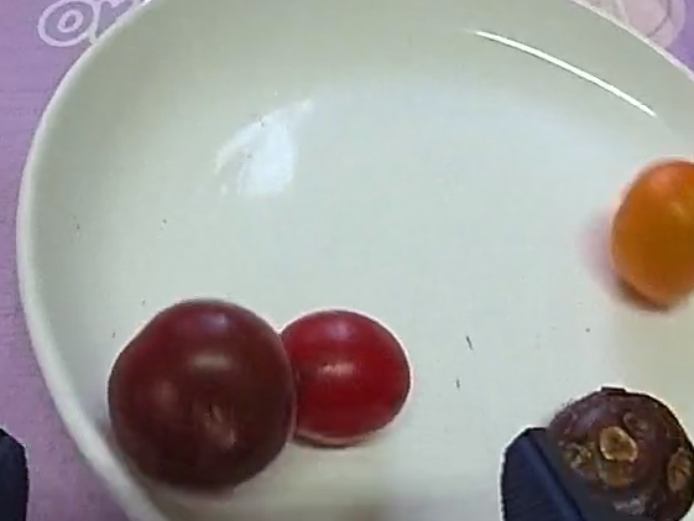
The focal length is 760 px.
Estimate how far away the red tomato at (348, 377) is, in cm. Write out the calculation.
True size: about 3.0 cm
Edge pixels: (338, 311), (359, 439)
Apparent size = sqrt((359 - 338)^2 + (439 - 311)^2) = 130 px
Distance = focal length * true size / apparent size = 760 * 3.0 / 130 = 17.5 cm
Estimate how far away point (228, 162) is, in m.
0.232
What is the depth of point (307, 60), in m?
0.258
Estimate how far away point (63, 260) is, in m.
0.179
